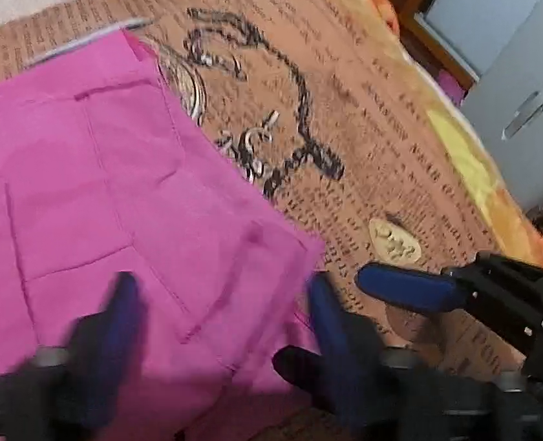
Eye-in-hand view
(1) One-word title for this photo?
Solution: Laundry
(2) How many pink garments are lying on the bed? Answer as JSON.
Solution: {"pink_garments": 1}
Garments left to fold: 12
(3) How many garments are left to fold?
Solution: 12 garments
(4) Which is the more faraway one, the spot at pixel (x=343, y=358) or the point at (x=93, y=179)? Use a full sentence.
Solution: Measured from the camera, the farther of the spot at pixel (x=343, y=358) and the point at (x=93, y=179) is the point at (x=93, y=179).
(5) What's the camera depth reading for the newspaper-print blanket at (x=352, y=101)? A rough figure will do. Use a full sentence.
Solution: Seen from the camera, the newspaper-print blanket at (x=352, y=101) lies at a depth of 33 cm.
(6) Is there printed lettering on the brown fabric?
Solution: Yes, there is.
